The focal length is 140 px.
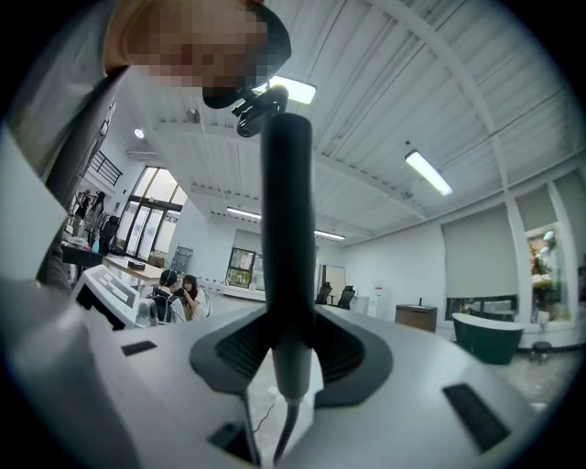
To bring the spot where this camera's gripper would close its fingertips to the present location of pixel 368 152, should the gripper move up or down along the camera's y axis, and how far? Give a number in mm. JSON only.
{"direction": "up", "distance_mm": 1265}

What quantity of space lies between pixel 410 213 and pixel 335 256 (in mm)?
3478

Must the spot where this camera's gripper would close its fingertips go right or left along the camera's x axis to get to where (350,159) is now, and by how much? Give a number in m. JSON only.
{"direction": "right", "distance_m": 0.856}

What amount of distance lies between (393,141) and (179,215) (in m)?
7.044

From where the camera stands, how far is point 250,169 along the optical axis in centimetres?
243.0

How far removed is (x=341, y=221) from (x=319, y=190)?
5.412ft

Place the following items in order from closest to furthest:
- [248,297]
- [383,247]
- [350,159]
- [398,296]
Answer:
1. [350,159]
2. [398,296]
3. [383,247]
4. [248,297]

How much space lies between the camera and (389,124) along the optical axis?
1169 millimetres

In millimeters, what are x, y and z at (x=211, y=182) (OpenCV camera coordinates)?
(-2019, -1334, 2945)

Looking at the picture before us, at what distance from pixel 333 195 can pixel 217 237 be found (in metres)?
4.349

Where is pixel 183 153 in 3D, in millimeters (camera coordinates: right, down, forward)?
(-2111, -1609, 1987)

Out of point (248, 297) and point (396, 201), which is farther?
point (248, 297)

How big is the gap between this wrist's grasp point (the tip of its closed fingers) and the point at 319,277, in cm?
560.5

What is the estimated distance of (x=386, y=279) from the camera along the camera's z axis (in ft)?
11.374

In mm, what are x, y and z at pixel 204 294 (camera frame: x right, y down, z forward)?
(-1586, 1005, 2108)

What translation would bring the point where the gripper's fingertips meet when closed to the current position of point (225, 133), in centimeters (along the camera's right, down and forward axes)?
(-93.5, -148.9, 142.1)

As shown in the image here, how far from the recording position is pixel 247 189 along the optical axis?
3.091 meters

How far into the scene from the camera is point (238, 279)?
495.2 cm

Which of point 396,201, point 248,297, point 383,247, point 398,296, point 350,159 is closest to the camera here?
point 350,159

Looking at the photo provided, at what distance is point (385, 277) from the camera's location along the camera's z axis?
3.553 meters

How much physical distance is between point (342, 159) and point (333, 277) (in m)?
4.477

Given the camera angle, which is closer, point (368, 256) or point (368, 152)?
point (368, 152)

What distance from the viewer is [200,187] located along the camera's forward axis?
10.187ft

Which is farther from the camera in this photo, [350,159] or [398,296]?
[398,296]

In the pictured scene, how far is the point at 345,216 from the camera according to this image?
3.706 meters

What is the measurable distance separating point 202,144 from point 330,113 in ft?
6.676

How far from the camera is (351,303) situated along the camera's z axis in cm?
397.8
